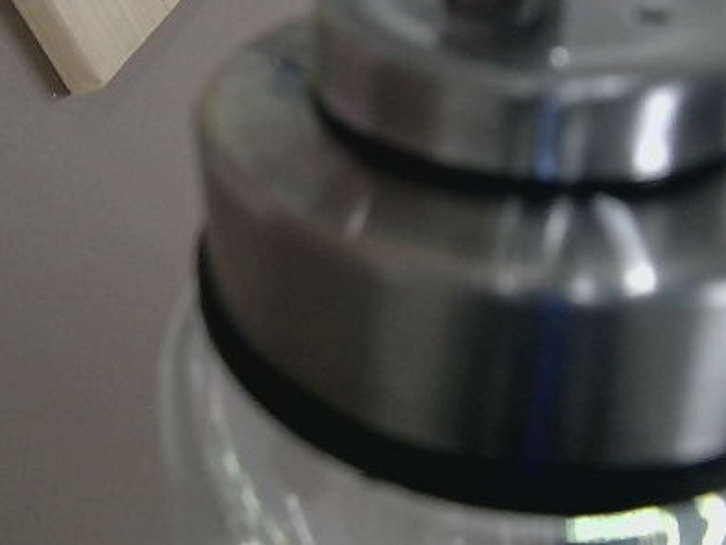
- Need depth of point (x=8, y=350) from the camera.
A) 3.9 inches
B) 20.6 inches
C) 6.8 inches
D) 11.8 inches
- D) 11.8 inches
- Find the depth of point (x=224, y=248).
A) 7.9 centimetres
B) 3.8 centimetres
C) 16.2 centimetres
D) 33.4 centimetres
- D) 33.4 centimetres
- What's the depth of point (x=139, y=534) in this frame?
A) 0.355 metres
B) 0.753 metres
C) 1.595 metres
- A) 0.355 metres
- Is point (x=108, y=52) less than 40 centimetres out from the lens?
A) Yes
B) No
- A) Yes
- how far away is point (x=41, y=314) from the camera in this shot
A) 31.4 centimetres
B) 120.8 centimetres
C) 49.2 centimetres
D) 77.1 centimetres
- A) 31.4 centimetres
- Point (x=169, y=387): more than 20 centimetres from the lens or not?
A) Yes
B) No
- A) Yes
